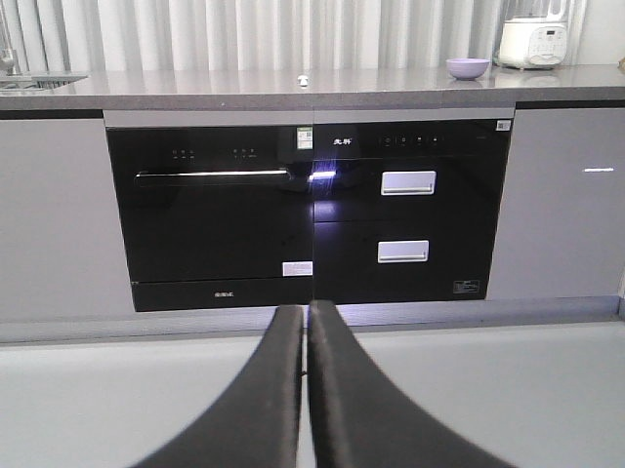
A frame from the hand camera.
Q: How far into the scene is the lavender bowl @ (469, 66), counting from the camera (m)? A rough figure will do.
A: 1.5
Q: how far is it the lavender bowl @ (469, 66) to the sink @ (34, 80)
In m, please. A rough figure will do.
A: 1.5
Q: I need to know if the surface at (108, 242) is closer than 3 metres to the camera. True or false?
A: True.
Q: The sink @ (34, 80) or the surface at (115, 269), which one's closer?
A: surface at (115, 269)
